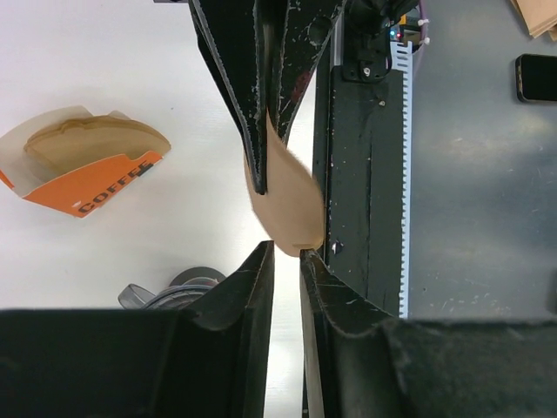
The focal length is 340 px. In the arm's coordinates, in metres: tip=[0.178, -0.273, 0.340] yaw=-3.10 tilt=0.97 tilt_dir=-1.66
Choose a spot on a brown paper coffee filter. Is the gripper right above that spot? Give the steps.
Brown paper coffee filter: pixel (72, 144)
Where the gripper would land: (285, 253)
Offset right in the picture ≈ -0.185 m
Offset up in the picture ≈ 0.107 m
Picture right, in the arm's axes = (cos(yaw), sin(yaw)) = (cos(-3.10), sin(-3.10)) = (-0.999, -0.042)
Picture up, in the arm's axes = (-sin(yaw), cos(yaw)) = (0.042, -0.999)
Move = offset right × picture right + offset up × picture up = -0.185 × (-0.999, -0.042) + 0.107 × (0.042, -0.999) = (0.189, -0.099) m
New position = tip + move = (0.178, -0.273) + (0.189, -0.099) = (0.367, -0.372) m
Distance to move = √(0.189² + (-0.099)²) = 0.213 m
Lined up (within 0.02 m)? 0.213 ≥ 0.02, so no
